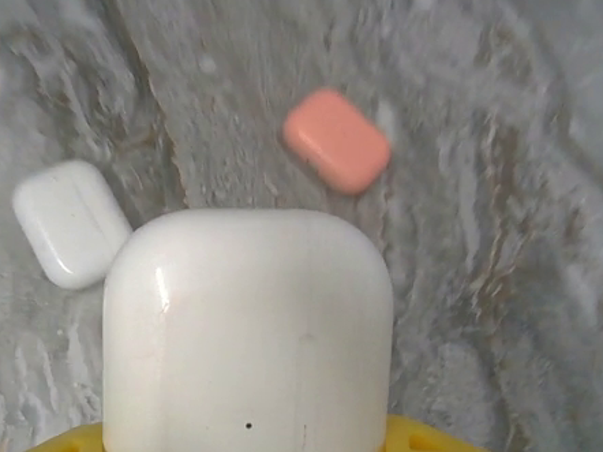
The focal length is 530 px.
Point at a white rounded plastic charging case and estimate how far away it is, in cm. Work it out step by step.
Pixel: (247, 318)
Opposite edges: (104, 393), (386, 393)
Size in pixels = 386 - 104 = 282 px
Physical size ~ 4.2 cm
Depth = focal length * physical size / size in pixels = 530 * 4.2 / 282 = 7.9 cm
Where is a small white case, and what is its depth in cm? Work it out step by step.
Pixel: (67, 212)
Opposite edges: (32, 245), (116, 203)
Size in pixels = sqrt((116 - 32)**2 + (245 - 203)**2) = 94 px
Physical size ~ 4.3 cm
Depth = focal length * physical size / size in pixels = 530 * 4.3 / 94 = 24.2 cm
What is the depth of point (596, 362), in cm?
30.8
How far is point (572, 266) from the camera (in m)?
0.326
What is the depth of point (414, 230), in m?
0.308
